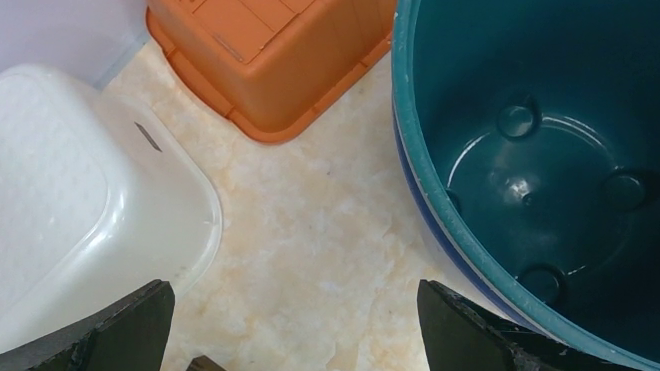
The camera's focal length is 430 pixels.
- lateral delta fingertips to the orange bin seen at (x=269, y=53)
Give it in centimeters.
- Probably 2.3 cm left.
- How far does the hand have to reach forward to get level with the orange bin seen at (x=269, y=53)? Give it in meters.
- Close to 0.312 m.
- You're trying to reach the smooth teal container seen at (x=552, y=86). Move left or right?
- Hmm, right.
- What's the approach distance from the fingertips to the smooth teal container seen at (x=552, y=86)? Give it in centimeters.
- 25.7 cm from the fingertips.
